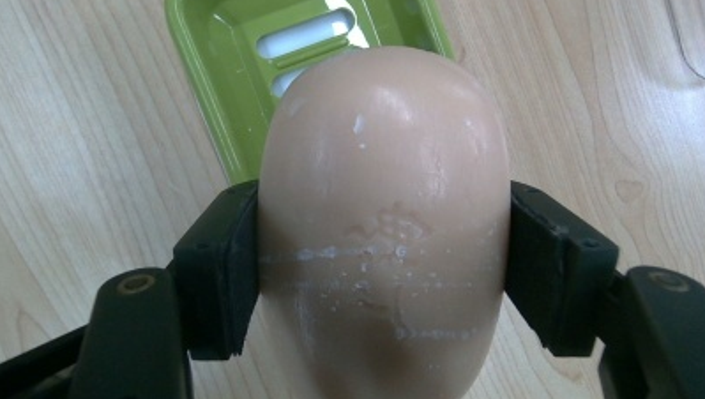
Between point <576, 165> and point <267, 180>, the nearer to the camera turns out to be point <267, 180>.
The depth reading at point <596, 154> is eighteen centimetres.
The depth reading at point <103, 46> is sixteen centimetres.
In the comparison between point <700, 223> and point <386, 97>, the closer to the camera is point <386, 97>.
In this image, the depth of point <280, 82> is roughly sixteen centimetres.
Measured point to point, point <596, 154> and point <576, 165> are one centimetre apart.
